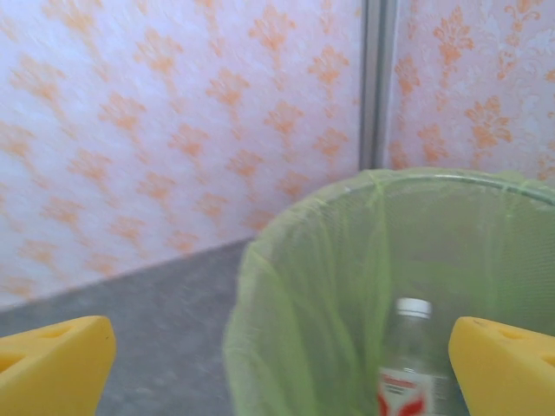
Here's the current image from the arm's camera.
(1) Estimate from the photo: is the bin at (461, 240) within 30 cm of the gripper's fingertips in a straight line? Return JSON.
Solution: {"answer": true}
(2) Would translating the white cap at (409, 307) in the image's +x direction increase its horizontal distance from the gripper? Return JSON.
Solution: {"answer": true}
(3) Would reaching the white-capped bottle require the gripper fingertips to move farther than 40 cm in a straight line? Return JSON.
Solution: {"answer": false}
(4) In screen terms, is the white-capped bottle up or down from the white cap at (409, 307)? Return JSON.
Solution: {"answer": "down"}
